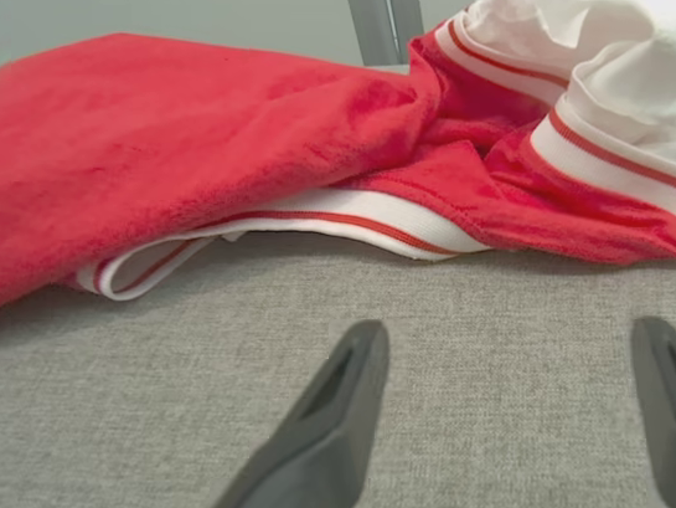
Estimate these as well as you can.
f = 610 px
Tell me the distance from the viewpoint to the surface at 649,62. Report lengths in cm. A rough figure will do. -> 16cm
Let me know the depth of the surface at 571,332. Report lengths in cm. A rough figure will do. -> 17cm
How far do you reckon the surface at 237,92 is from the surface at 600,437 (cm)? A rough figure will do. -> 18cm
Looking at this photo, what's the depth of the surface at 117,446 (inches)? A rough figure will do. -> 7in
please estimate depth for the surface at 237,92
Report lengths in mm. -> 241mm
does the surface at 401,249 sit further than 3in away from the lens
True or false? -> true
